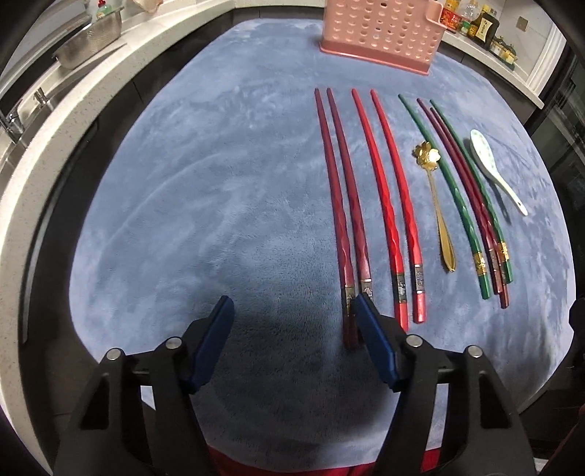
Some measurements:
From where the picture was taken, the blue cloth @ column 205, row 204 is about 15.4 cm away.
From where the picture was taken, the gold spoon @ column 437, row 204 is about 15.8 cm away.
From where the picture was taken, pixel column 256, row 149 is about 17.3 cm away.
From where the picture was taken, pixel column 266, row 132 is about 18.0 cm away.
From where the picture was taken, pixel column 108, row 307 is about 12.5 cm away.
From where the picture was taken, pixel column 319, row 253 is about 14.3 cm away.
